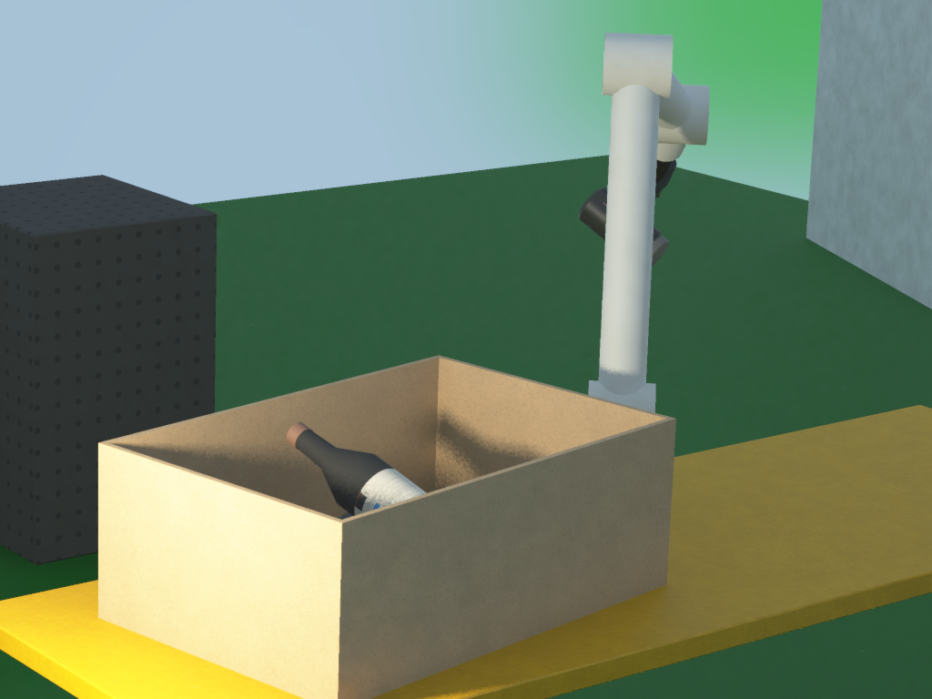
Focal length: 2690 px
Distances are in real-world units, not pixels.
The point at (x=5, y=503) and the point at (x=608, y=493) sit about 7 ft from each other.
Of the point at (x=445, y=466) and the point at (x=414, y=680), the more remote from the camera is the point at (x=445, y=466).
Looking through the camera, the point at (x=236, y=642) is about 10 ft away.
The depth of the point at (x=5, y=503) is 17 ft.
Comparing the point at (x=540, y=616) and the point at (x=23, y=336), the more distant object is the point at (x=23, y=336).
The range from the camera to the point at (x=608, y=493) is 11 ft.
